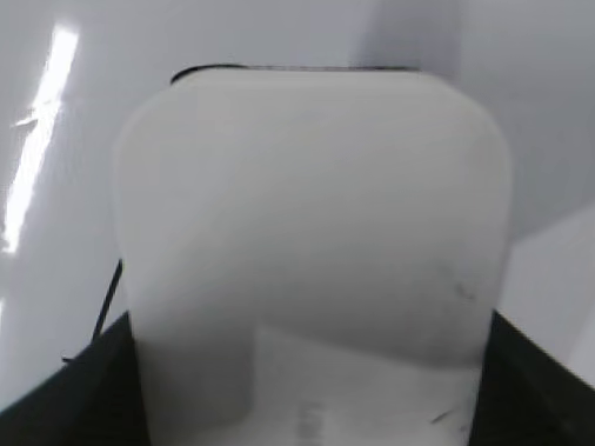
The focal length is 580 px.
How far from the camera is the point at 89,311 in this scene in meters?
0.194

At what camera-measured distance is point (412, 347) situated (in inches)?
3.85

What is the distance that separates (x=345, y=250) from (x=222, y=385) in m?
0.032

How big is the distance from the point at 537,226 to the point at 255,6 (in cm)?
10.0

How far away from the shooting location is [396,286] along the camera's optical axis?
0.312 ft

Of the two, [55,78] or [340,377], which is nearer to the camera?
[340,377]

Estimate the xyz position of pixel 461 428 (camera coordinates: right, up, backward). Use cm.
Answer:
(2.9, -3.7, -10.3)

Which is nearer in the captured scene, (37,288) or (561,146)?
(561,146)

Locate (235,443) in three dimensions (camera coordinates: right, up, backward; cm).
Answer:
(-1.1, -3.9, -10.3)

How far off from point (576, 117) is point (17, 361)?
0.195 meters

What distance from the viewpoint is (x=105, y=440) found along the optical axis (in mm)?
87

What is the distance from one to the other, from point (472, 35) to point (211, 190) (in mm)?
95

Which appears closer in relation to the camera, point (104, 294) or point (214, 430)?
point (214, 430)

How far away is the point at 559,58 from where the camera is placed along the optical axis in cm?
15.0

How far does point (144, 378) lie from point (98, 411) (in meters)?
0.018

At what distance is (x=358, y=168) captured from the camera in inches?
3.59

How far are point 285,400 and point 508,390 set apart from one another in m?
0.037

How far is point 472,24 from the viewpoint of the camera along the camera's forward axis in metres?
0.151

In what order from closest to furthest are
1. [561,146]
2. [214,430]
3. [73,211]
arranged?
[214,430], [561,146], [73,211]

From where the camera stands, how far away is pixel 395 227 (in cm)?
9.3

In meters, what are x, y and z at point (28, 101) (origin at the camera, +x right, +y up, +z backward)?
(-0.082, 0.037, -0.179)

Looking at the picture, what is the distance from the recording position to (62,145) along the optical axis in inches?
7.11

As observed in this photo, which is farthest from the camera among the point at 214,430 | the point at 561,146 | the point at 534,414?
the point at 561,146
